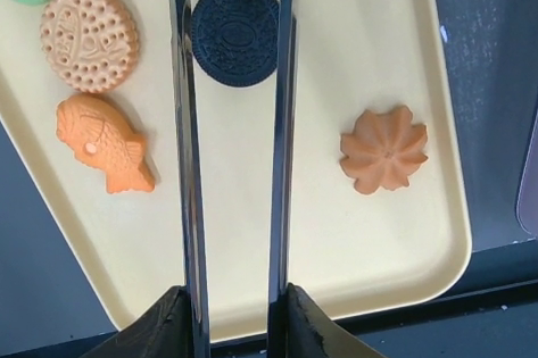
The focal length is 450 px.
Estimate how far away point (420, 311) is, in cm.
27.3
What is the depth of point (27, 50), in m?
0.231
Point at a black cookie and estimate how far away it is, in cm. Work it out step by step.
Location: (236, 32)
Opposite edges: (191, 33), (276, 33)
Size in the image = 276 - 191 = 85 px
Real size ~ 3.9 cm
Depth = focal length * real size / size in the image = 450 * 3.9 / 85 = 20.6 cm
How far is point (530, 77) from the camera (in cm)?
20.5
